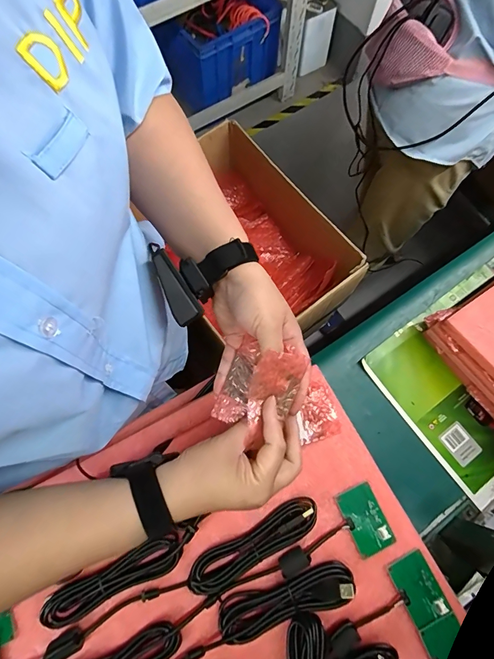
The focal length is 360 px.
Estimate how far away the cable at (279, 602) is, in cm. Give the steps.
Edge pixels: (218, 626), (354, 579)
True size ≈ 14.9 cm
Size in pixels = sqrt((354 - 218)^2 + (626 - 579)^2) = 144 px
Depth = focal length * true size / size in pixels = 360 * 14.9 / 144 = 37.2 cm
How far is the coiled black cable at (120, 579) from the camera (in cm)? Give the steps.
Edge pixels: (39, 620), (187, 541)
True size ≈ 18.1 cm
Size in pixels = sqrt((187 - 39)^2 + (620 - 541)^2) = 168 px
Depth = focal length * true size / size in pixels = 360 * 18.1 / 168 = 38.8 cm
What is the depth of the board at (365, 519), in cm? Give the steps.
Edge pixels: (350, 488), (380, 551)
True size ≈ 8.1 cm
Size in pixels = sqrt((380 - 350)^2 + (551 - 488)^2) = 70 px
Depth = focal length * true size / size in pixels = 360 * 8.1 / 70 = 41.7 cm
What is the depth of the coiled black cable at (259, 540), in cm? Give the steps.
Edge pixels: (188, 588), (315, 503)
True size ≈ 16.8 cm
Size in pixels = sqrt((315 - 188)^2 + (588 - 503)^2) = 153 px
Depth = focal length * true size / size in pixels = 360 * 16.8 / 153 = 39.5 cm
